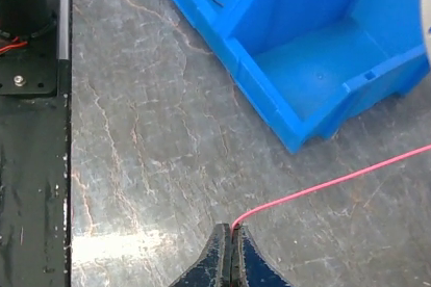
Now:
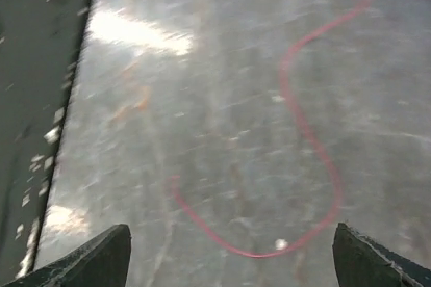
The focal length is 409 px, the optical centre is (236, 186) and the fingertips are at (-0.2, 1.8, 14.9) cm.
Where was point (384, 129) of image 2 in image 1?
[291, 264]
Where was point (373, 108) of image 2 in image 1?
[276, 253]
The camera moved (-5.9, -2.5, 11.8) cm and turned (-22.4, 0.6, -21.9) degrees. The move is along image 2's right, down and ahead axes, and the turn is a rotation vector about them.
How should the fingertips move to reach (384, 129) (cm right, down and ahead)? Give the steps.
Same point in image 1: (291, 264)
Lens distortion: small
Without the rotation = (291, 264) rotated by (22.4, -0.6, 21.9) degrees = (284, 120)
Shift in x = 284 - 384 = -100 px
Pixels from centre = 284 - 236 = 48 px
Depth = (focal length * move right - pixels from centre * move ahead) / shift = (409 * (-5.9) - 48 * 11.8) / (-100) = (-2413.1 - 566.4) / (-100) = -2979.5 / (-100) = 29.8 cm
Right of the camera = (x - centre x) * depth / focal length = (384 - 236) * 29.8 / 409 = 10.8 cm
Down from the camera = (y - centre y) * depth / focal length = (129 - 186) * 29.8 / 409 = -4.2 cm
From the fingertips = (right, down, depth) - fingertips = (10.8, -4.2, 29.8) - (-0.2, 1.8, 14.9) = (11.0, -6.0, 14.9) cm
Between the fingers? no
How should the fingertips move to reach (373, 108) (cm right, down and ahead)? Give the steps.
Same point in image 1: (276, 253)
Lens distortion: small
Without the rotation = (276, 253) rotated by (22.4, -0.6, 21.9) degrees = (275, 104)
Shift in x = 275 - 373 = -98 px
Pixels from centre = 275 - 236 = 39 px
Depth = (focal length * move right - pixels from centre * move ahead) / shift = (409 * (-5.9) - 39 * 11.8) / (-98) = (-2413.1 - 460.2) / (-98) = -2873.3 / (-98) = 29.3 cm
Right of the camera = (x - centre x) * depth / focal length = (373 - 236) * 29.3 / 409 = 9.8 cm
Down from the camera = (y - centre y) * depth / focal length = (108 - 186) * 29.3 / 409 = -5.6 cm
From the fingertips = (right, down, depth) - fingertips = (9.8, -5.6, 29.3) - (-0.2, 1.8, 14.9) = (10.0, -7.4, 14.4) cm
Between the fingers? no
